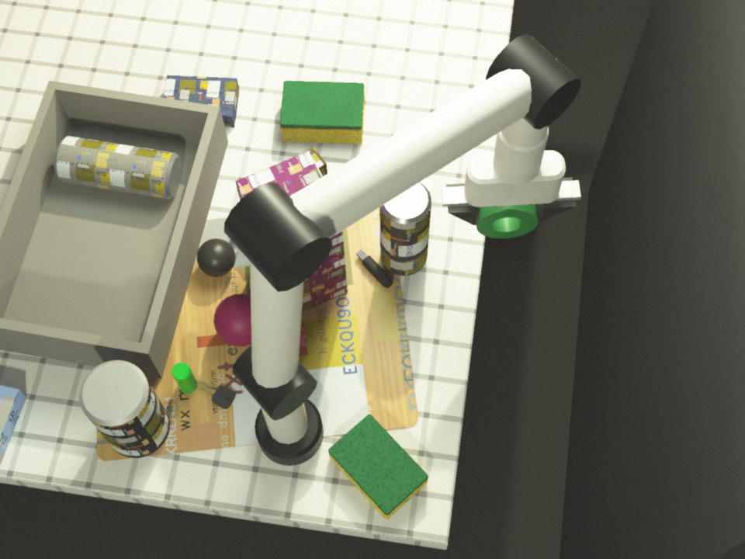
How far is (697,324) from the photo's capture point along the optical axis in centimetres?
111.5

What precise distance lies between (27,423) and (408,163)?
577 millimetres

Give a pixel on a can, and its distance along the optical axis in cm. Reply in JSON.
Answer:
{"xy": [406, 230], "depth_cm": 111.5}

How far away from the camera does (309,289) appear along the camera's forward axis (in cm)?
116.0

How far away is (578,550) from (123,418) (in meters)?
0.942

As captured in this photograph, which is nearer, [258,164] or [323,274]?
[323,274]

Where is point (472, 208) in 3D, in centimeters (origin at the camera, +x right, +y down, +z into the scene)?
(9.7, -6.9, 106.0)

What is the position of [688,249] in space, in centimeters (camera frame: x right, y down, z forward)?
(34.8, -3.3, 120.4)

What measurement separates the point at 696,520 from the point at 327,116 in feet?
1.955

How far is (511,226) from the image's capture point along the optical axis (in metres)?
1.118

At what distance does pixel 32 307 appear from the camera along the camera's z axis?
3.957 feet

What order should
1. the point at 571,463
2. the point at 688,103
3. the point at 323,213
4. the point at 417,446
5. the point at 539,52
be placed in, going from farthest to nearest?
1. the point at 571,463
2. the point at 688,103
3. the point at 417,446
4. the point at 539,52
5. the point at 323,213

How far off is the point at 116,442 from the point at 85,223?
29.0 centimetres

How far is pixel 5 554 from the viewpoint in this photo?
6.423ft

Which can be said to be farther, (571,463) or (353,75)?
(571,463)

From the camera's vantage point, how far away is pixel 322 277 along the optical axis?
1147mm

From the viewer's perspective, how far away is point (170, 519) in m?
1.980

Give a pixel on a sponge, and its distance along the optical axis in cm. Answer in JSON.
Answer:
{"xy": [378, 466], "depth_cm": 110.4}

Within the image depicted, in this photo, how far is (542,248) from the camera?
7.205 ft
